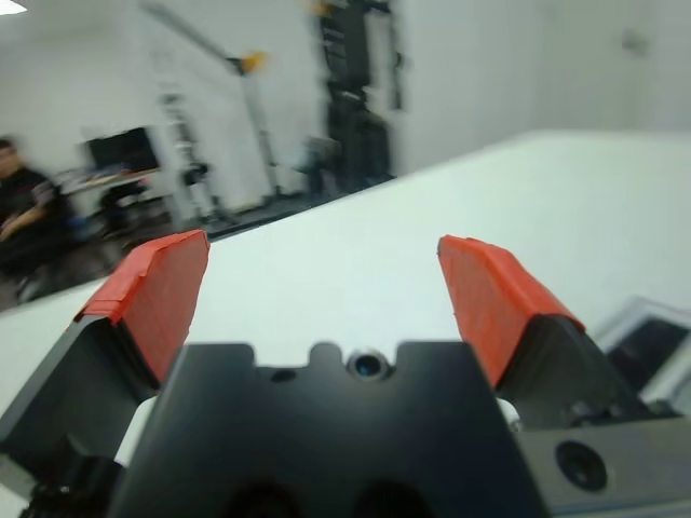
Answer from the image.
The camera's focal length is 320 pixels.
Quick one: how much further out is the spot at pixel (299, 38) than the spot at pixel (257, 307)? I need it in m. -> 2.29
Give the 3D distance separating the spot at pixel (222, 77) and the spot at pixel (383, 169). I need it in m. -> 1.69
Camera-to-spot at pixel (113, 177) range? I need it in m. -> 2.65
How far from the camera would you say the spot at pixel (212, 311) is? I need it in m. -> 0.40
Estimate the camera's range to the spot at pixel (222, 77). I need it in m. -> 2.68
Measure the spot at pixel (257, 307) to the spot at pixel (113, 177), straight line. I need it in m. -> 2.91
Please verify whether the lens is less than 1 m from the spot at pixel (65, 222). (yes/no) -> No
What's the camera depth reading for the spot at pixel (383, 169)? I need it in m. -> 2.01
